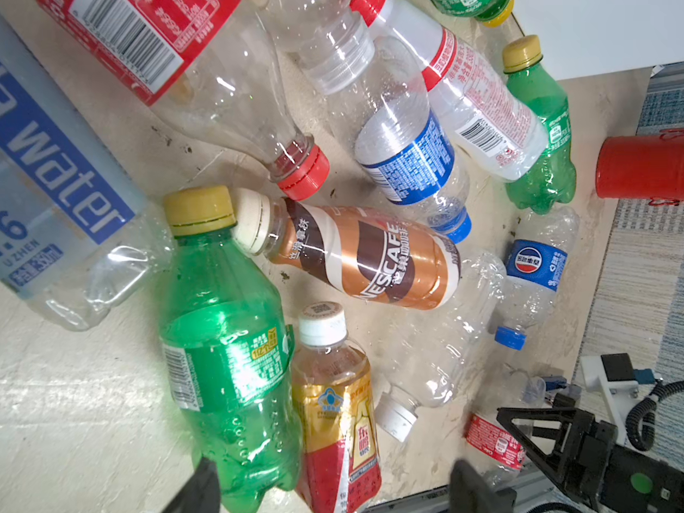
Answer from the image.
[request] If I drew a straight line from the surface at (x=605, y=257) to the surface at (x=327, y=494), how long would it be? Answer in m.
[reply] Estimated: 0.752 m.
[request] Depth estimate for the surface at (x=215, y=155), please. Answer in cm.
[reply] About 20.5 cm.
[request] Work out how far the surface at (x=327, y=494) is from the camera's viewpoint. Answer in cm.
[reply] The depth is 22.5 cm.
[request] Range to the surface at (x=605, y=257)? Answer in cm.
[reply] Its depth is about 73.8 cm.
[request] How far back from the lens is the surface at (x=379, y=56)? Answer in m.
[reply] It's about 0.206 m away.
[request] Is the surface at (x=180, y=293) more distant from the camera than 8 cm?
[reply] yes
